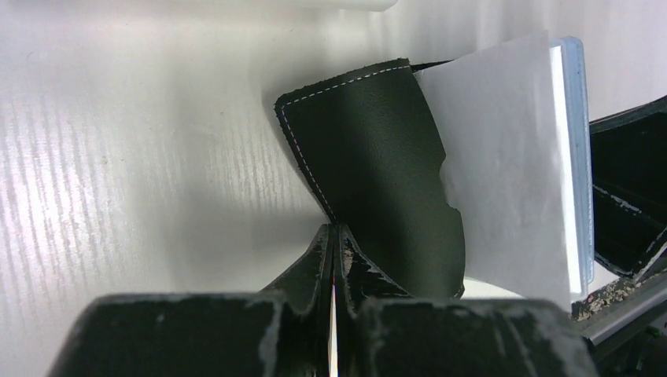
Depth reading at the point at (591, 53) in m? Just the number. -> 0.239
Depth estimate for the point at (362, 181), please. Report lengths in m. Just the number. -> 0.149
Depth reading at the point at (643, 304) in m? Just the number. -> 0.337
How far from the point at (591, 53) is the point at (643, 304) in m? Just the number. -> 0.265
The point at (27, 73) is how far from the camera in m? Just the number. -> 0.099
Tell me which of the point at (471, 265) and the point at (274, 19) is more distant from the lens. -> point at (471, 265)
